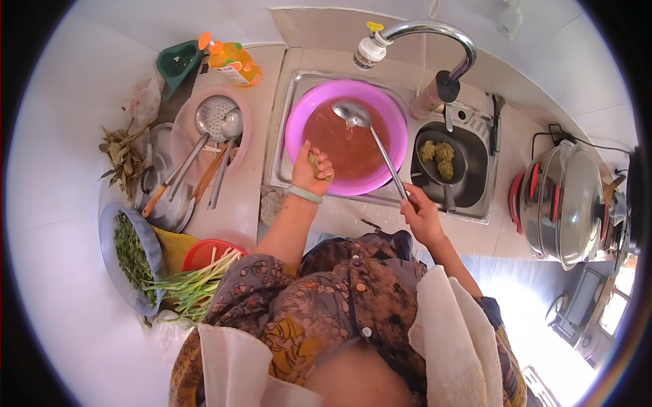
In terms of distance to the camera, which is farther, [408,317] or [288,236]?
[288,236]

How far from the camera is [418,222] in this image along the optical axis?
36.8cm

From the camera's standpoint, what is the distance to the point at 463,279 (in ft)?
1.04

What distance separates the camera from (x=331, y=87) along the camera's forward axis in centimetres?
57.2

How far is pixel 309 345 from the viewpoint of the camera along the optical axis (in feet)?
0.58

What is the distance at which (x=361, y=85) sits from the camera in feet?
1.83

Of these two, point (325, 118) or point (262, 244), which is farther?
point (325, 118)

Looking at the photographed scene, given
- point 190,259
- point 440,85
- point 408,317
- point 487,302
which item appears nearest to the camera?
point 408,317

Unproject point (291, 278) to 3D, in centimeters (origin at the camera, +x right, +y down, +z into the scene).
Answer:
(-5.4, 13.2, 32.8)

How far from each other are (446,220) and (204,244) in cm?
78.0

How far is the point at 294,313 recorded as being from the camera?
21.2cm

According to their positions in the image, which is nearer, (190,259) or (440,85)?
(440,85)

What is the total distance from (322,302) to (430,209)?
0.884ft

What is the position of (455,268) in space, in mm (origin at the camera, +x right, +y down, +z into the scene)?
(253, 135, 329)

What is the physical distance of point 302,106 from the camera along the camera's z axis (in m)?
0.58

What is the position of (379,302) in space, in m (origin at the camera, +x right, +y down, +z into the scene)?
(0.065, 0.122, 0.216)

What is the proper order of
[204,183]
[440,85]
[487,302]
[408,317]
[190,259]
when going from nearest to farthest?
[408,317] → [487,302] → [440,85] → [204,183] → [190,259]

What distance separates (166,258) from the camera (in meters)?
0.63

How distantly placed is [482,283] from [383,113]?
1389mm

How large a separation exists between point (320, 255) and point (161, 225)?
632mm

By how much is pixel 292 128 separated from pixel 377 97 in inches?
10.77

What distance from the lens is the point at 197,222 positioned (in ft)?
2.04

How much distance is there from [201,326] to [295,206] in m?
0.28
